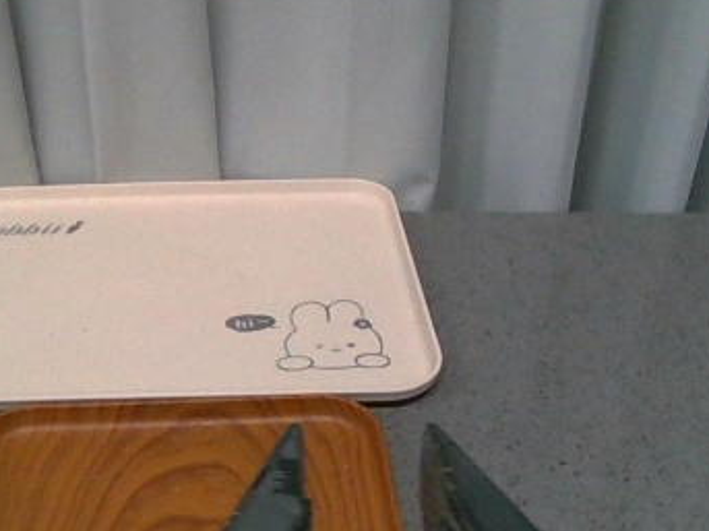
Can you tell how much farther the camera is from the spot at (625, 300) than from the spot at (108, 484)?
16.7 centimeters.
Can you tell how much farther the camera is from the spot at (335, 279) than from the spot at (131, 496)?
17.7 centimeters.
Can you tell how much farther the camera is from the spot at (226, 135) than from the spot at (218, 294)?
9.8 centimeters.
